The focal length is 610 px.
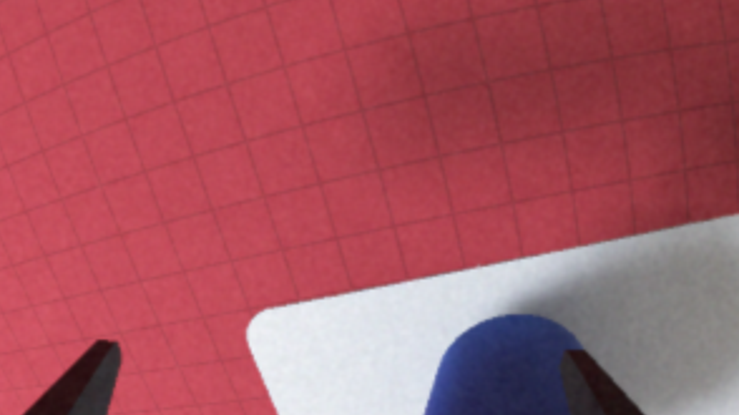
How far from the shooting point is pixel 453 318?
196 millimetres

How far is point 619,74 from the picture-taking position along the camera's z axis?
16.5 cm

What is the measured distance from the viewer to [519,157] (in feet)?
0.581

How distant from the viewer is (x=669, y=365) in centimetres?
19.3

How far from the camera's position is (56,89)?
0.185 meters

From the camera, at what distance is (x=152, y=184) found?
0.193 meters

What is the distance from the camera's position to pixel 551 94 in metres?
0.170
